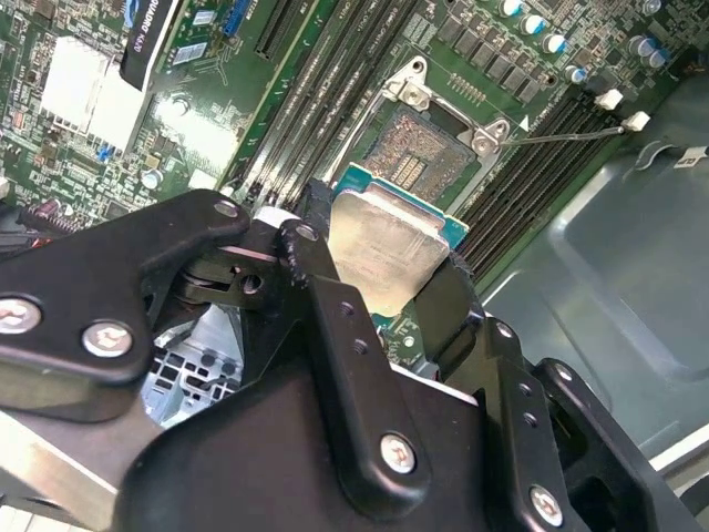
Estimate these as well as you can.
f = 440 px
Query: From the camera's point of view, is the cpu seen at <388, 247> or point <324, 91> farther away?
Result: point <324, 91>
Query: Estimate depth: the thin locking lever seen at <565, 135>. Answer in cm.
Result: 23.4
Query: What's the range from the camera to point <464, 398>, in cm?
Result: 9.2
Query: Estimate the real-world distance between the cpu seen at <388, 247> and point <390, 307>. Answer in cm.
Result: 2.6
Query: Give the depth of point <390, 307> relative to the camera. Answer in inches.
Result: 6.3
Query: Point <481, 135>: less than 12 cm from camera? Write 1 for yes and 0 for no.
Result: 0
